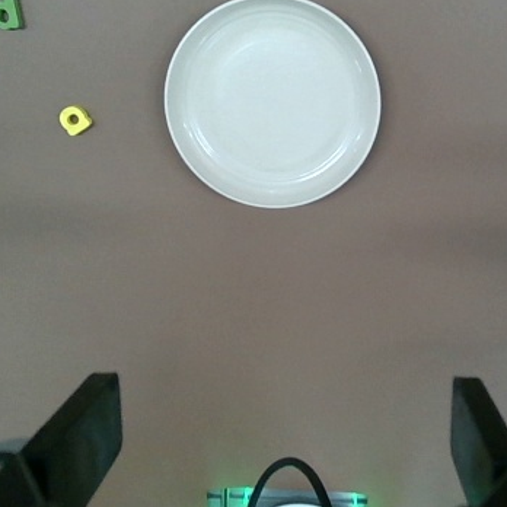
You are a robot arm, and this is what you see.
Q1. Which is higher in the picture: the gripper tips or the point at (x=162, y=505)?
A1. the gripper tips

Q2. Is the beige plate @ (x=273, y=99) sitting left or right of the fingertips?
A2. left

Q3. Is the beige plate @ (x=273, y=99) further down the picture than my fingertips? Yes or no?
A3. no

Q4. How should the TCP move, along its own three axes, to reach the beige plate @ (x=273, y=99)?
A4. 3.8 cm left / 9.6 cm up / 38.7 cm forward

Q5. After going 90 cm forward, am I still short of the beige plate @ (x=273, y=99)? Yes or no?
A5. no

